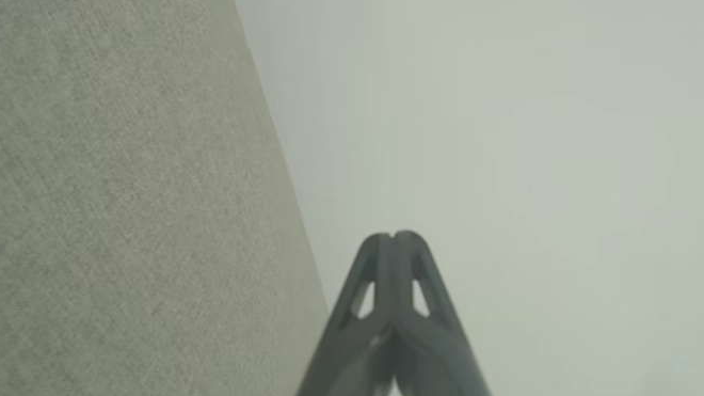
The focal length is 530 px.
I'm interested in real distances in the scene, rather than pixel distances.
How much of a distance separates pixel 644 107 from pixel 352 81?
0.344m

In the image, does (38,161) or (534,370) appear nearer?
(38,161)

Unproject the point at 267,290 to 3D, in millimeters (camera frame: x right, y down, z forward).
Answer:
(-57, 62, 360)

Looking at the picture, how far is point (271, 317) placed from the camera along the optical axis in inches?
14.23

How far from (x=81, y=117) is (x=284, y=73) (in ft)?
1.371

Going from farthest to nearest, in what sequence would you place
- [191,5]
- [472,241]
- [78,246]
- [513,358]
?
[513,358] > [472,241] > [191,5] > [78,246]

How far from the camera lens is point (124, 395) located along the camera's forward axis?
0.218 metres

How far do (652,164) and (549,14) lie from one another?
9.43 inches

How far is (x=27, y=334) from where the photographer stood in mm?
179

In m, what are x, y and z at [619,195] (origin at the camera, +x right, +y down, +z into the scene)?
(0.347, -0.004, 0.649)

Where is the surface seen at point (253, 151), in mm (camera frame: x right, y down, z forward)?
(-67, -33, 370)

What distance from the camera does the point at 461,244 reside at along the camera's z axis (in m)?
0.720

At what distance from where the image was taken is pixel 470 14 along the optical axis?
0.552 meters

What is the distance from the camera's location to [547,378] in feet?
2.794

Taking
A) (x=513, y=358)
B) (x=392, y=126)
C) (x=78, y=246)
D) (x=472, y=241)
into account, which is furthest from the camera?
(x=513, y=358)

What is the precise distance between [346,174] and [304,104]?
0.104 metres

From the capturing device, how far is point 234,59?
35.9 cm

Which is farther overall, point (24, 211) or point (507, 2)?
point (507, 2)

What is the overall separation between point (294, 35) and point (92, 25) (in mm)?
382

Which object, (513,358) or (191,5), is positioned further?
(513,358)

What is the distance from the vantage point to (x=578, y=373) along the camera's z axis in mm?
838

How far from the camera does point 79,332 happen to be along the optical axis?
7.89 inches

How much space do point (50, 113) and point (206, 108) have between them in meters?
0.119
